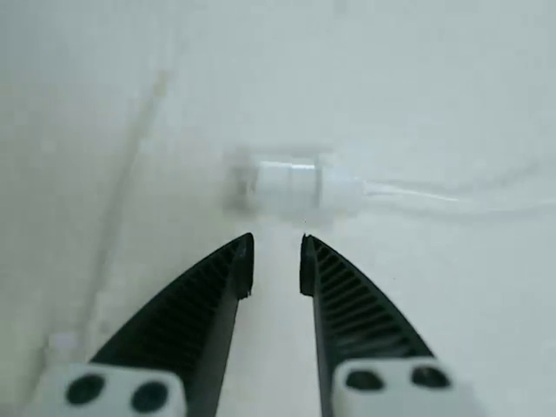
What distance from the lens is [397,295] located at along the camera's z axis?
18.2 centimetres

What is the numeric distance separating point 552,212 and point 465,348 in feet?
0.276

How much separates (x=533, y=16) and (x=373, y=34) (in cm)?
9.4

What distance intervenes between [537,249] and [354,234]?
97mm

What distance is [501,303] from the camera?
0.192 m

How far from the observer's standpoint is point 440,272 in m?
0.187

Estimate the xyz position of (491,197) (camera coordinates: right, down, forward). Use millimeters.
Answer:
(107, -3, 195)

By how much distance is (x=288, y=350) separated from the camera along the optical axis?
0.172 metres

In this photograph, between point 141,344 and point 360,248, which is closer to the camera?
point 141,344

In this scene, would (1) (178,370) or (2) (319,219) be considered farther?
(2) (319,219)

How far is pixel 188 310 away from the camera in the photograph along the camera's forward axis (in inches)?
3.93

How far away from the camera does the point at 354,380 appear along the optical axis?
0.079 m

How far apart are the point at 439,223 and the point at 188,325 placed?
0.138 meters

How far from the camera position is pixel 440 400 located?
7.4 centimetres

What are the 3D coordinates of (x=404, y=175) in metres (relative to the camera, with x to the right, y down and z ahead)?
(0.062, -0.013, 0.188)

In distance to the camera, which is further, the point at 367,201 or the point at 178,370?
the point at 367,201

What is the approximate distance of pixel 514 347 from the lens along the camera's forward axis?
192mm

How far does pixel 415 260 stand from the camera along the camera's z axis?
18.5 centimetres

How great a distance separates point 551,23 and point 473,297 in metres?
0.154

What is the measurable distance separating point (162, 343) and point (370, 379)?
46mm

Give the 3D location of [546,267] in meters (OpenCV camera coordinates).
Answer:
(0.138, 0.032, 0.199)
